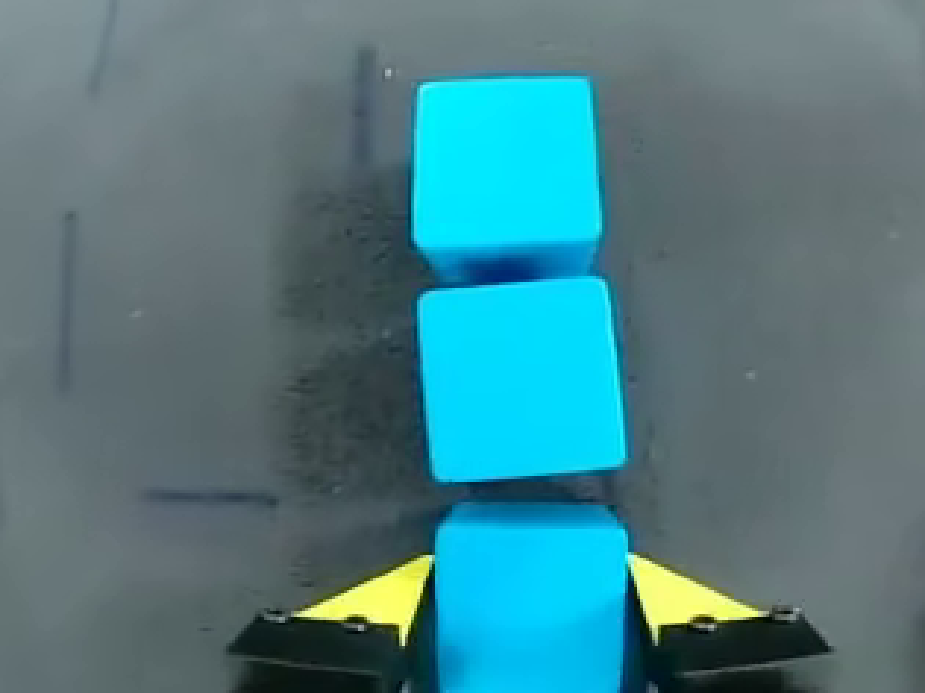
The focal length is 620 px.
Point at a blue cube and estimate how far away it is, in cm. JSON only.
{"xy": [509, 192], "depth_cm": 9.6}
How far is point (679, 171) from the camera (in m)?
0.128
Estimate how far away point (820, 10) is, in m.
0.134
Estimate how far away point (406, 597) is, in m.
0.088
